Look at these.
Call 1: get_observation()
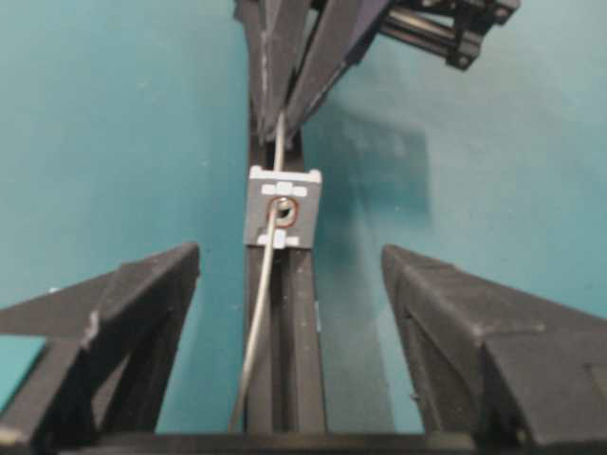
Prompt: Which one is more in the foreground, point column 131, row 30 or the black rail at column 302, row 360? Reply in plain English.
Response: Going with the black rail at column 302, row 360.

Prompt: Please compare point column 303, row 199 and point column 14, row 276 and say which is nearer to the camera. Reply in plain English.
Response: Point column 303, row 199 is closer.

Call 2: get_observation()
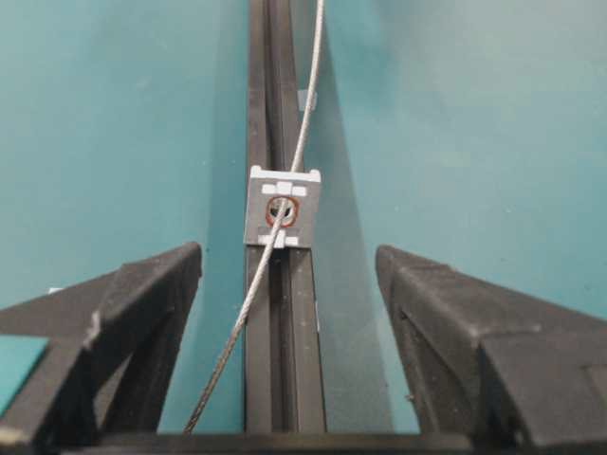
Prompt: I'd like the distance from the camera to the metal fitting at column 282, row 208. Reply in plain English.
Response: Estimated at 17.0 centimeters.

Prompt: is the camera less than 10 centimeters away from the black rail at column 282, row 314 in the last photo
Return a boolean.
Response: false

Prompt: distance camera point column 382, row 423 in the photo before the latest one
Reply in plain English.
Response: I'd estimate 18.8 centimeters.

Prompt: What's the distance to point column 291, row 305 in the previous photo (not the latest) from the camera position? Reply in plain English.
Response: Approximately 17.0 centimeters.

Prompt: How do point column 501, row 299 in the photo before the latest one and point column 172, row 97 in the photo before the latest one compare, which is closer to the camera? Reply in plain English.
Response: Looks like point column 501, row 299 in the photo before the latest one.

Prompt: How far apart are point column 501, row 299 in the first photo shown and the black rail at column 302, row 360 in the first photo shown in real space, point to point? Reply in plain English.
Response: Around 7.2 centimeters, point to point.

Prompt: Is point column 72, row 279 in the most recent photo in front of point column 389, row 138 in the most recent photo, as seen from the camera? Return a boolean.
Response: true

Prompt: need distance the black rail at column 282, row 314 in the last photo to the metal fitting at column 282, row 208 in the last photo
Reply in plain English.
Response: Roughly 2.9 centimeters in a straight line.

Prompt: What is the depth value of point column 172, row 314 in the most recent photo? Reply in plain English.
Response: Point column 172, row 314 in the most recent photo sits about 13.0 centimeters away.

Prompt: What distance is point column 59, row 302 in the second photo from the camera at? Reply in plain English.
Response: Roughly 9.3 centimeters.

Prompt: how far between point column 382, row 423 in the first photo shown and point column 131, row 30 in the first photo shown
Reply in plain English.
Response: Just about 24.9 centimeters.

